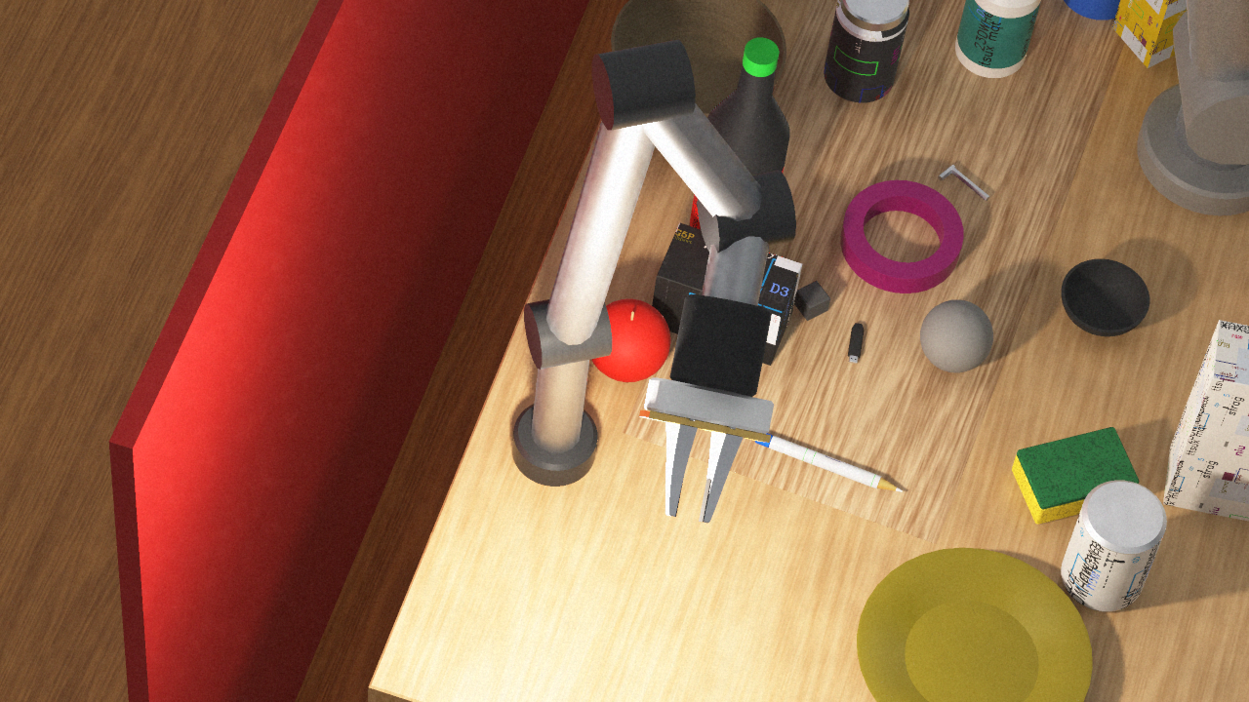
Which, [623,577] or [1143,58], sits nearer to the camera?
[623,577]

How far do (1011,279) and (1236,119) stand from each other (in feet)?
0.835

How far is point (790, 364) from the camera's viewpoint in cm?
333.2

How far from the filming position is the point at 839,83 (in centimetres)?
348.4

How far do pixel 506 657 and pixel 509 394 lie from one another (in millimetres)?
270

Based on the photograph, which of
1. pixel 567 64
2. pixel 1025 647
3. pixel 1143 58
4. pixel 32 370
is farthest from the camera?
pixel 567 64

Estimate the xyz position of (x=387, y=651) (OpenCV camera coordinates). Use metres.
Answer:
(-0.204, 0.259, 3.137)

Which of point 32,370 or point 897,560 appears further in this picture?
point 32,370

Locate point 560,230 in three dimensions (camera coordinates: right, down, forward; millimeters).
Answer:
(-59, -112, 3394)

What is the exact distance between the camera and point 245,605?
355.9 centimetres

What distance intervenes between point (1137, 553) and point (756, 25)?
69.3cm

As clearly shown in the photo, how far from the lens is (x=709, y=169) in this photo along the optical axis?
272.3 centimetres

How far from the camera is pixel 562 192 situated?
4.418m

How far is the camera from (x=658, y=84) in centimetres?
263.6

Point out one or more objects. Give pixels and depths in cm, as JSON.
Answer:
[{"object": "plug", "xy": [856, 342], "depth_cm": 334.4}, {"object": "cube", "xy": [812, 300], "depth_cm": 334.5}]

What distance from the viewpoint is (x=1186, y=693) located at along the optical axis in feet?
10.419

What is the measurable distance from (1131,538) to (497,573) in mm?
550

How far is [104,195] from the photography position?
436.3 centimetres
